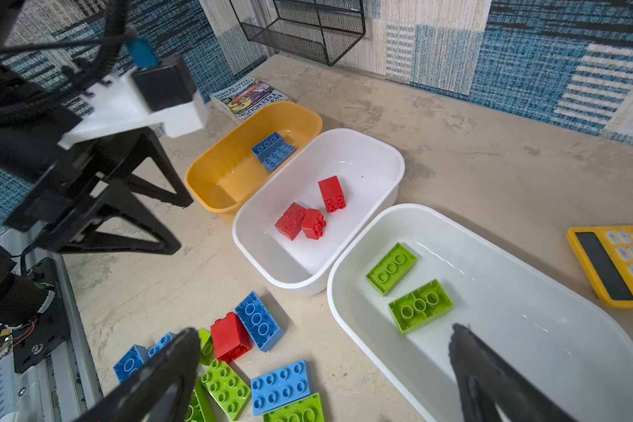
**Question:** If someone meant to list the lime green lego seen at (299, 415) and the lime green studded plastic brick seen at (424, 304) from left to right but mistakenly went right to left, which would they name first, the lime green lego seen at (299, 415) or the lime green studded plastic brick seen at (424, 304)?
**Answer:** the lime green studded plastic brick

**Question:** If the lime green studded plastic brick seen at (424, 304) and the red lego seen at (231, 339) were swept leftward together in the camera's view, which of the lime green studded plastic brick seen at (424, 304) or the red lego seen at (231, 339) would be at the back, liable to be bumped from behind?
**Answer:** the lime green studded plastic brick

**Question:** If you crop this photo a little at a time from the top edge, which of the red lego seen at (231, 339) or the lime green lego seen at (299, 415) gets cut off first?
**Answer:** the red lego

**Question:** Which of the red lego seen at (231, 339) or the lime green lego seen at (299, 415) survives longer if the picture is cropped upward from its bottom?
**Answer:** the red lego

